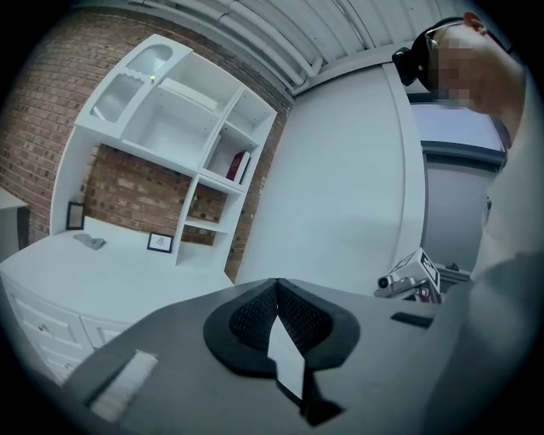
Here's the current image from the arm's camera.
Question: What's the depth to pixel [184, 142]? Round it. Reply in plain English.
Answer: It's roughly 66 cm from the lens.

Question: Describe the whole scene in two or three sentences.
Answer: A wide-angle, tilted view shows a room with brick walls, a white hutch with shelves and drawers, and exposed pipes along the ceiling. In the foreground, a black gripper is over a grey surface. At the right, a person with a blurred face and dark headgear is partly in view.

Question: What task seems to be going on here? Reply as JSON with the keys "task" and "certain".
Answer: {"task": "a gripper is held over a grey surface, with no object clearly in its grasp", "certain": false}

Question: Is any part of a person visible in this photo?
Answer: Yes, at the right side.

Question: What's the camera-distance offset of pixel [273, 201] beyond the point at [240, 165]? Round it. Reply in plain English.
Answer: Pixel [273, 201] is 36 cm farther back.

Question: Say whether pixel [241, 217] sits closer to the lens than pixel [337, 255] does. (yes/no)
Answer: no

